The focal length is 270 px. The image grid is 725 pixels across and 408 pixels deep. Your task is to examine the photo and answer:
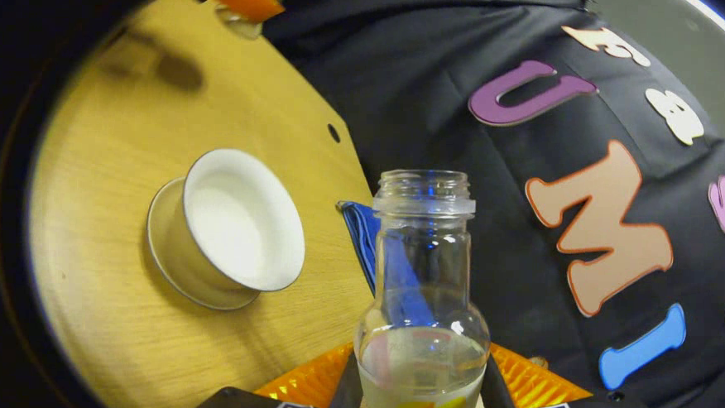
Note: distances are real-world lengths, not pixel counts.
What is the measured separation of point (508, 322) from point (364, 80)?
2.855ft

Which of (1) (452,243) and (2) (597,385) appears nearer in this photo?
(1) (452,243)

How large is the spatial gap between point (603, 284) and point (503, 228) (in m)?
0.289

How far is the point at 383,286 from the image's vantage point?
0.317 feet

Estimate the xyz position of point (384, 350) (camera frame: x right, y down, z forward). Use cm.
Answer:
(0.5, 6.3, 8.7)

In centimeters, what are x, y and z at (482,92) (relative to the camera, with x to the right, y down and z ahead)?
(30.4, -35.9, 61.0)

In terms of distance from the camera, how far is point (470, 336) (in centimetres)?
8.3

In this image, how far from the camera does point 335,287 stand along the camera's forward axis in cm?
32.2

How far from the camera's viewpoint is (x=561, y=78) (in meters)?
0.475

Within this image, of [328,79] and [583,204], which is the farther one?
[328,79]

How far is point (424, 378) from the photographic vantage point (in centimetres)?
7.6

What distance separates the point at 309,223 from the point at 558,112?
0.664 metres

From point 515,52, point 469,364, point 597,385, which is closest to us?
point 469,364

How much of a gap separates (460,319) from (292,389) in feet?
0.256

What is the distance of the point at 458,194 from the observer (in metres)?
0.091

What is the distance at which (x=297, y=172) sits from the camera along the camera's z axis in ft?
1.316

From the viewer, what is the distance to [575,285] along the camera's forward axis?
404 millimetres

